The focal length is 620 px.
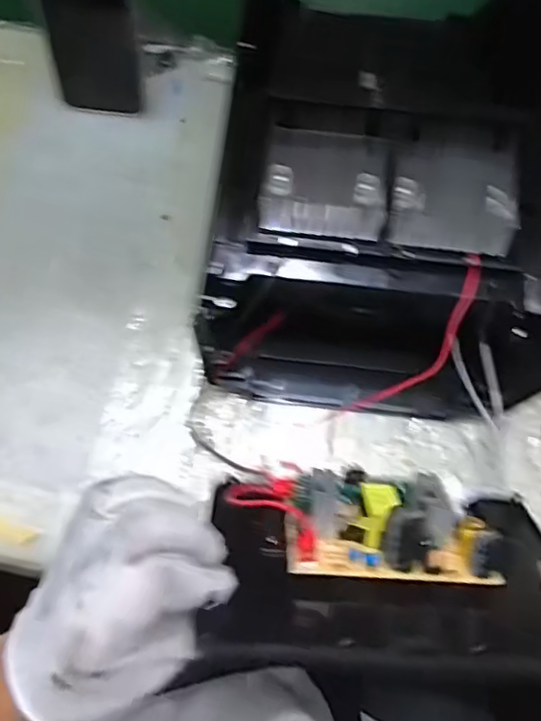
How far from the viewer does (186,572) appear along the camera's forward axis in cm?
28.4

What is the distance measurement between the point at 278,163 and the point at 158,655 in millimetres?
259

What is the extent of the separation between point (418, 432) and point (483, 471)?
4.7 centimetres

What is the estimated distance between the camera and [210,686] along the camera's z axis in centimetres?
51.5

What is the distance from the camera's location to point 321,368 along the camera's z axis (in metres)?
0.435

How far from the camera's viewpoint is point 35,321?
17.36 inches

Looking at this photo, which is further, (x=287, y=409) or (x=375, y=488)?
(x=287, y=409)

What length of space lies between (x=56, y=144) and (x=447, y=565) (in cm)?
40.0

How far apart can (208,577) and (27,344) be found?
23.2 cm

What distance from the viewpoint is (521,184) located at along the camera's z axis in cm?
35.0

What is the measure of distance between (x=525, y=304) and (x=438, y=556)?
0.143m

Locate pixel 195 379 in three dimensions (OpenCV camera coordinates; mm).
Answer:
(-51, 12, 428)

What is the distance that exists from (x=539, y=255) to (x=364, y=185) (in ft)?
0.348

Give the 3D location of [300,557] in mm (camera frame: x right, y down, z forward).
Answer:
(15, 95, 313)

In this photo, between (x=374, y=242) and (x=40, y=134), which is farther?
(x=40, y=134)

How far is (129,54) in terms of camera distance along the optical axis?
0.444m

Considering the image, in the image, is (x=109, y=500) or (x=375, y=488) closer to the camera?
(x=109, y=500)

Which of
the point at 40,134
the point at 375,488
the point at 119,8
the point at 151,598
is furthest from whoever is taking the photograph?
the point at 40,134

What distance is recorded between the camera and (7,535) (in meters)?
0.399

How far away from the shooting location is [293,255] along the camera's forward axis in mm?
356

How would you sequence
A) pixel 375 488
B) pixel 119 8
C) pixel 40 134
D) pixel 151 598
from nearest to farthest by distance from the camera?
pixel 151 598, pixel 375 488, pixel 119 8, pixel 40 134

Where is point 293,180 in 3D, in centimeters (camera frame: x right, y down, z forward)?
(1.3, -10.4, 35.4)

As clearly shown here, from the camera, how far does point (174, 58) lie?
51.6 cm
